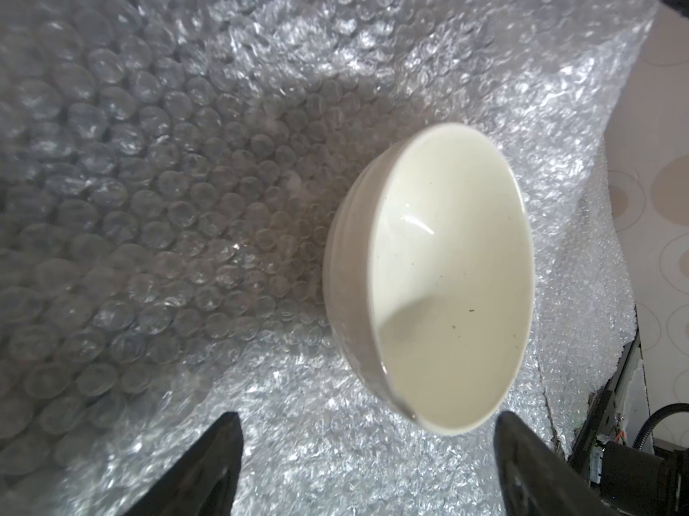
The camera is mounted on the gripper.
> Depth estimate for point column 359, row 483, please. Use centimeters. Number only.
16.9
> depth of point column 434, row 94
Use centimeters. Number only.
21.2
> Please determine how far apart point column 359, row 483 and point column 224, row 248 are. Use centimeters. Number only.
13.2
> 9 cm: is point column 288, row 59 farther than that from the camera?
Yes
